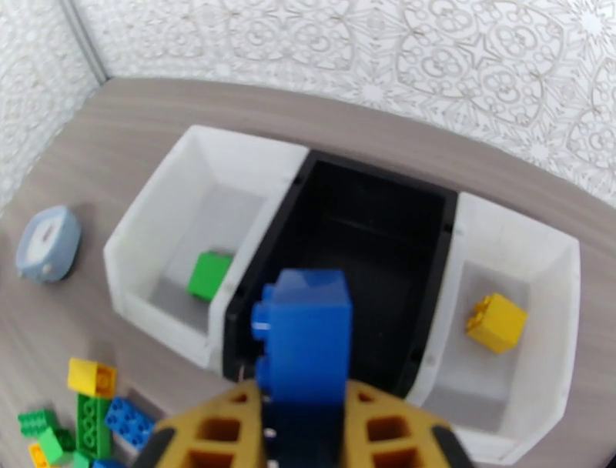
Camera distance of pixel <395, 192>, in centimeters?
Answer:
about 23.4 centimeters
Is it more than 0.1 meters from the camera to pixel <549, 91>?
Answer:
yes
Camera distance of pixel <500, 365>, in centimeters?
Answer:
about 21.9 centimeters
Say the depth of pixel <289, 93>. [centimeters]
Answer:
about 41.0 centimeters
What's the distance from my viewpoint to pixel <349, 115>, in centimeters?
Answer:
about 37.7 centimeters
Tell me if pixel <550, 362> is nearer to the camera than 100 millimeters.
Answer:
no
